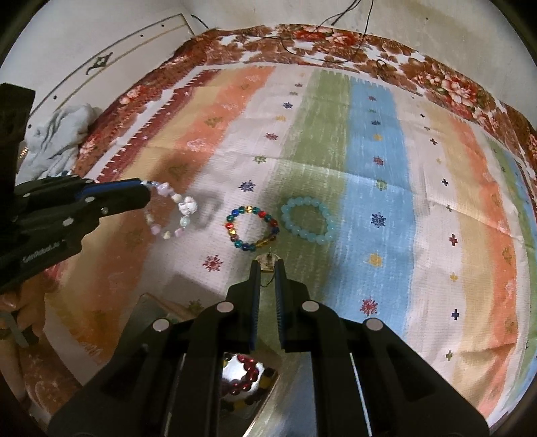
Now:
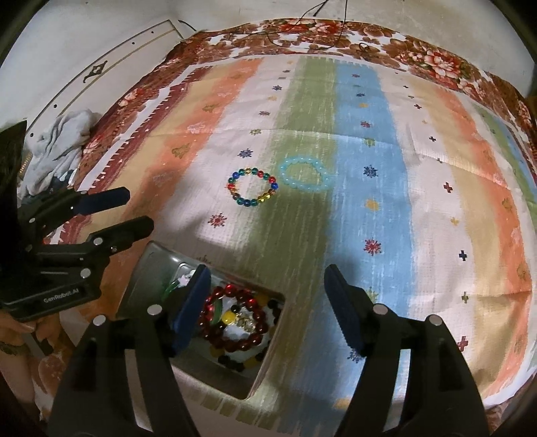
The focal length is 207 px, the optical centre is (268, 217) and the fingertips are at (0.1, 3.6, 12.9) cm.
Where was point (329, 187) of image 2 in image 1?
[334, 237]
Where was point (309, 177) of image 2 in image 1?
[313, 223]
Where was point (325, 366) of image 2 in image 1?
[306, 414]
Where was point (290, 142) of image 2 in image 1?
[297, 177]
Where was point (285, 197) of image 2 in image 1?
[285, 244]
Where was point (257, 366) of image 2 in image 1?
[247, 409]
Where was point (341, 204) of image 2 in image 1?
[343, 258]
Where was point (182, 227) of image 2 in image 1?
[174, 266]
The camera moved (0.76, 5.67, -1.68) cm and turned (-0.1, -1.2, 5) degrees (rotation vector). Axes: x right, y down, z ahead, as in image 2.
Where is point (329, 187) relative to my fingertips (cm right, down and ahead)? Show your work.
In image 1: (334, 237)
Lens distortion: small
With the camera's turn undone = (334, 237) rotated by (0.1, 1.2, -5) degrees = (340, 231)
Disparity in y = 231 - 187 = 44 px
Pixels from centre = 231 - 217 = 14 px
Depth = (focal length × move down - pixels from centre × move ahead) / disparity = (207 × 5.67 - 14 × (-1.68)) / 44 = (1173.69 - (-23.52)) / 44 = 1197.21 / 44 = 27.2 cm
Right of the camera ≈ 8.4 cm
Down from the camera ≈ -4.1 cm
Offset = (right, down, depth) - fingertips = (8.4, -4.1, 27.2) - (0.1, 3.6, 12.9) = (8.3, -7.7, 14.3) cm
Between the fingers? no
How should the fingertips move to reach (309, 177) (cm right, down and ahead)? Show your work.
In image 1: (313, 223)
Lens distortion: small
With the camera's turn undone = (313, 223) rotated by (0.1, 1.2, -5) degrees = (318, 219)
Disparity in y = 219 - 177 = 42 px
Pixels from centre = 219 - 217 = 2 px
Depth = (focal length × move down - pixels from centre × move ahead) / disparity = (207 × 5.67 - 2 × (-1.68)) / 42 = (1173.69 - (-3.36)) / 42 = 1177.05 / 42 = 28.0 cm
Right of the camera ≈ 5.7 cm
Down from the camera ≈ -5.5 cm
Offset = (right, down, depth) - fingertips = (5.7, -5.5, 28.0) - (0.1, 3.6, 12.9) = (5.6, -9.1, 15.1) cm
Between the fingers? no
